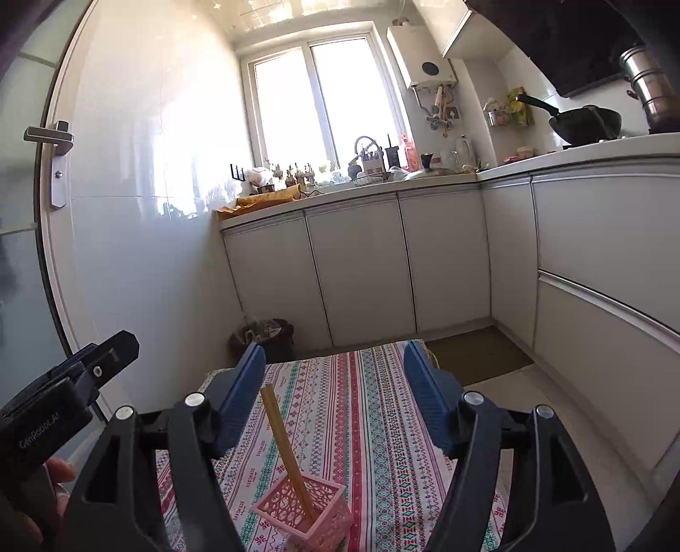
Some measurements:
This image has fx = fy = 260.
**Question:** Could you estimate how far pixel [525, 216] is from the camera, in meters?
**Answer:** Close to 0.717 meters.

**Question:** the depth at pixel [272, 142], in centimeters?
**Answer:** Pixel [272, 142] sits about 164.2 centimeters away.

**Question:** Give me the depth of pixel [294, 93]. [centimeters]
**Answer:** The depth is 154.6 centimeters.

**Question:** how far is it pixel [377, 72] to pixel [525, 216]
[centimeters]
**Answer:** approx 154.3 centimeters

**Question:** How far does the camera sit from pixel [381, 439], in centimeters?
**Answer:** About 38.1 centimeters.

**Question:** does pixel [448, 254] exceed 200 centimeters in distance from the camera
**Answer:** No.

